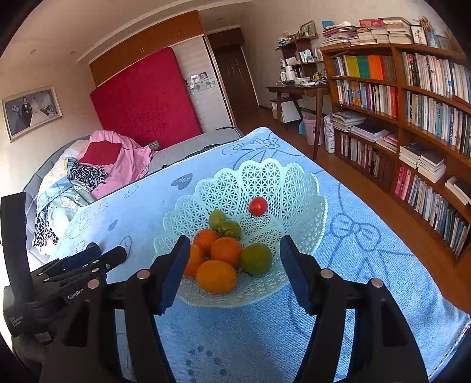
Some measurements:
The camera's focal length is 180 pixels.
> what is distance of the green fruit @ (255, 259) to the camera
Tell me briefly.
The green fruit @ (255, 259) sits 177 millimetres from the camera.
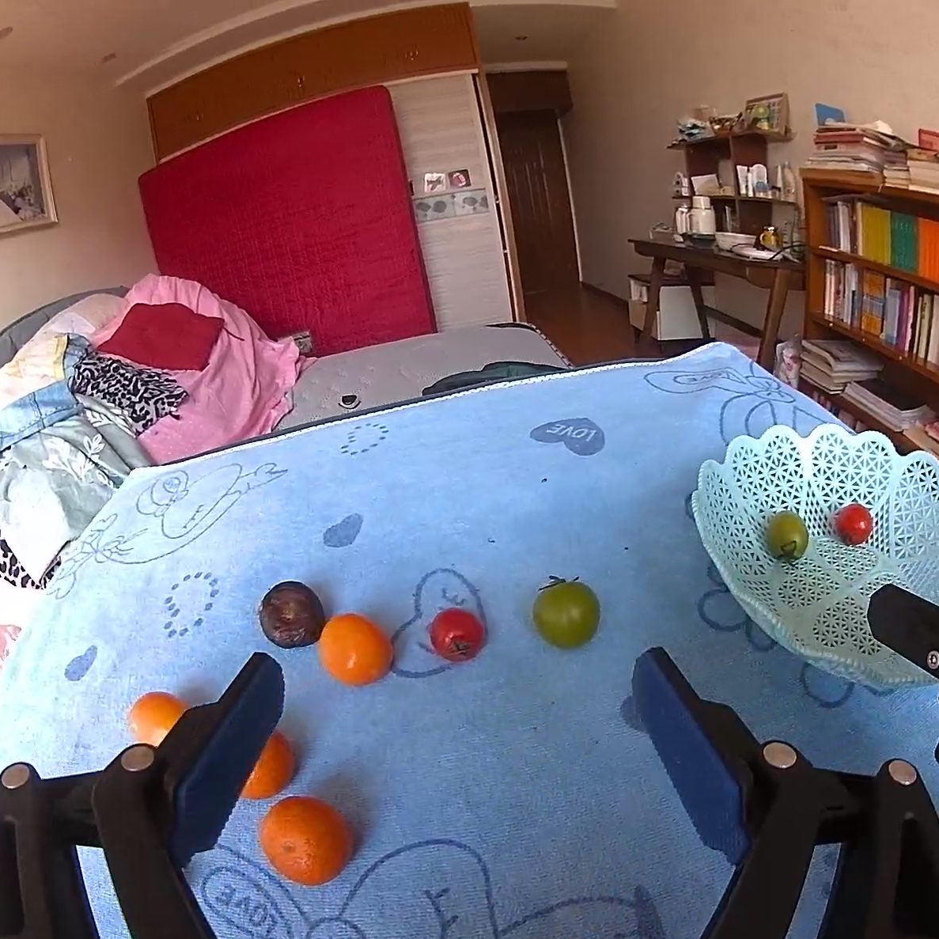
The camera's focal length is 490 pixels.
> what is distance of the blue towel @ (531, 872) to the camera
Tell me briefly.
The blue towel @ (531, 872) sits 158 millimetres from the camera.
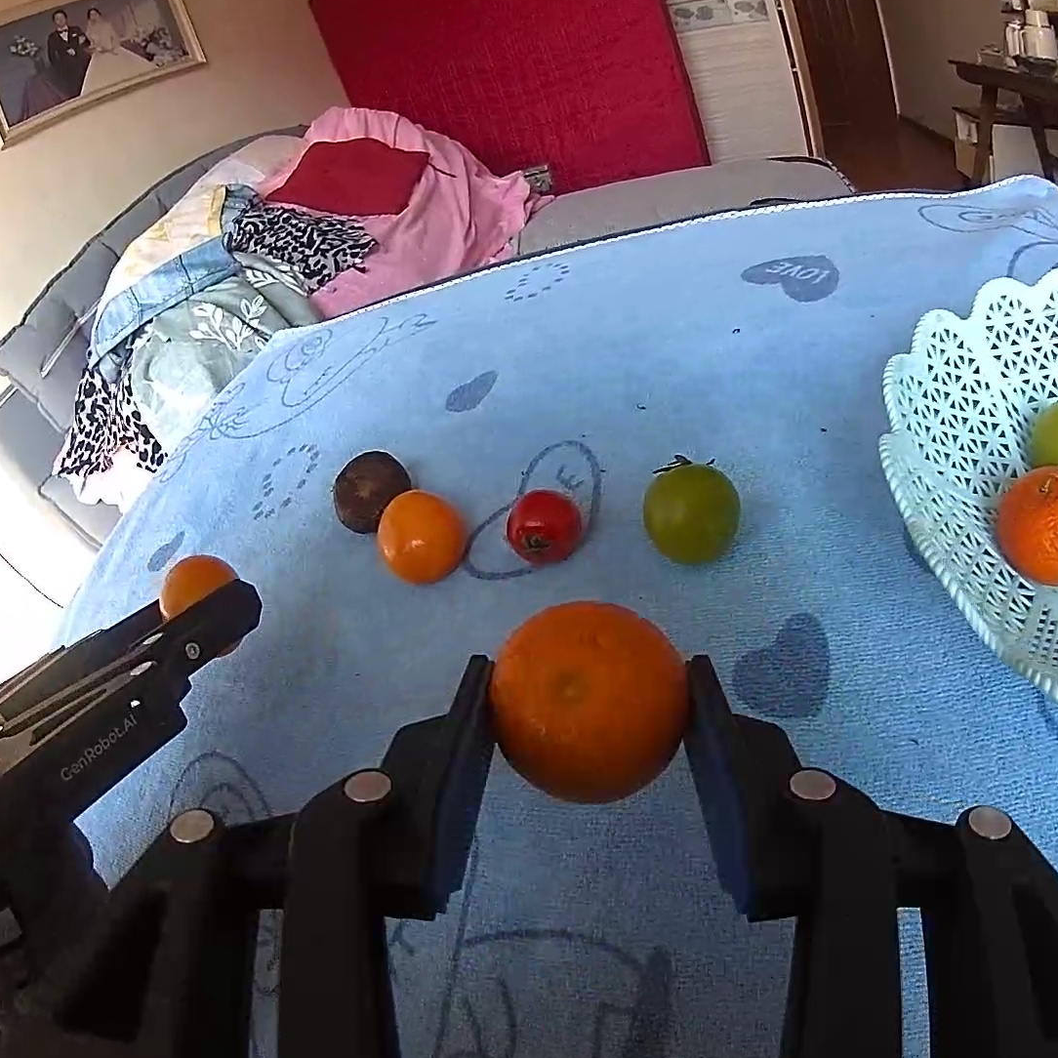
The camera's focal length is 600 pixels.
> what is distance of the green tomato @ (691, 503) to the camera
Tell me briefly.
The green tomato @ (691, 503) sits 199 millimetres from the camera.
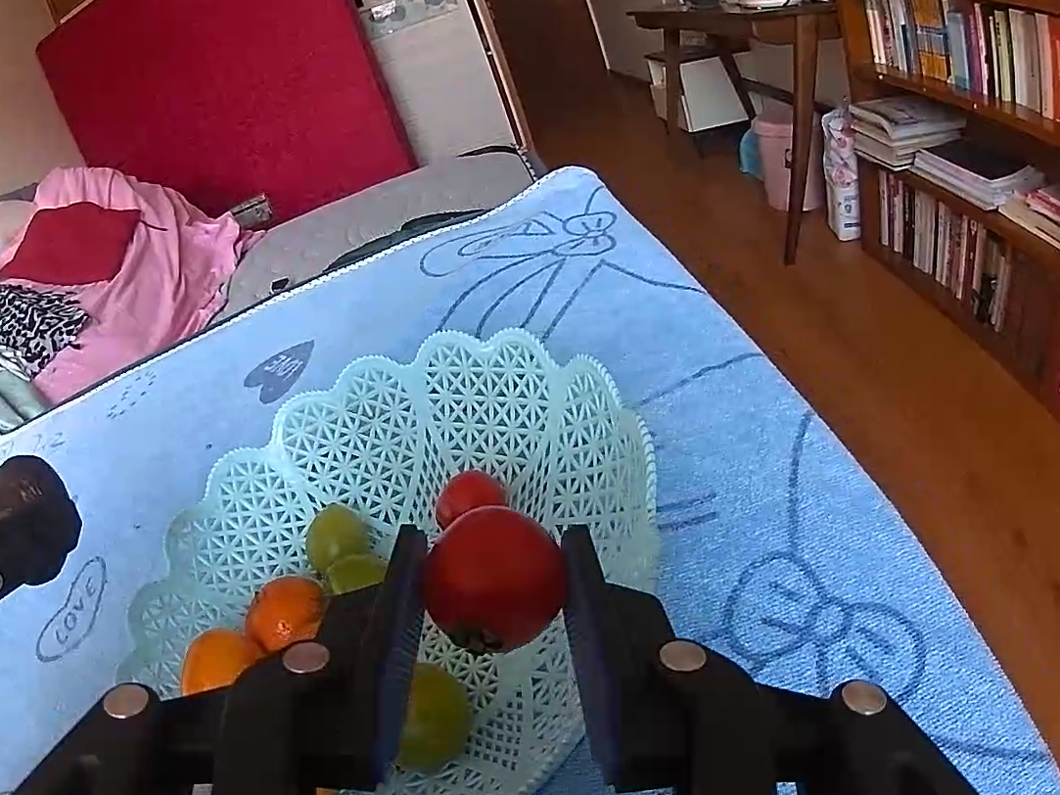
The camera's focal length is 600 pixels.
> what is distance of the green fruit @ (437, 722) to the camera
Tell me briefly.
The green fruit @ (437, 722) sits 159 millimetres from the camera.
